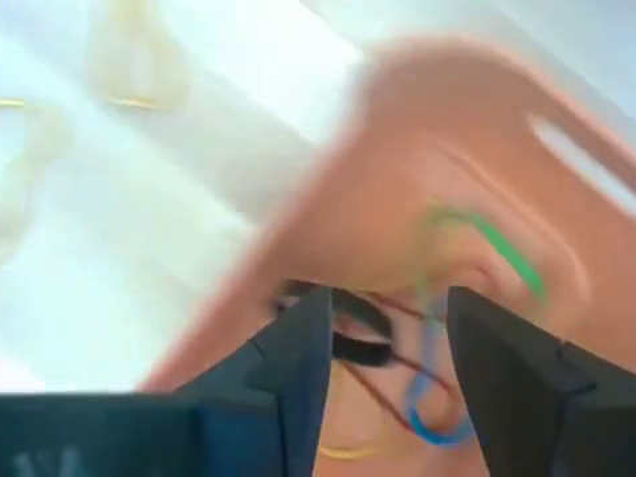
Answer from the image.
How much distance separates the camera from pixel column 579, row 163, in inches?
7 inches
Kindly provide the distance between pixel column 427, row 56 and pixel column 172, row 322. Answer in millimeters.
175 millimeters
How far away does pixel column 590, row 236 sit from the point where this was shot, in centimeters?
18 centimeters
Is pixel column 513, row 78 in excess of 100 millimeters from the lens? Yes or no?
Yes
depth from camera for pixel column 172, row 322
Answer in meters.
0.22 meters
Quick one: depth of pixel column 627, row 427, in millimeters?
46 millimeters
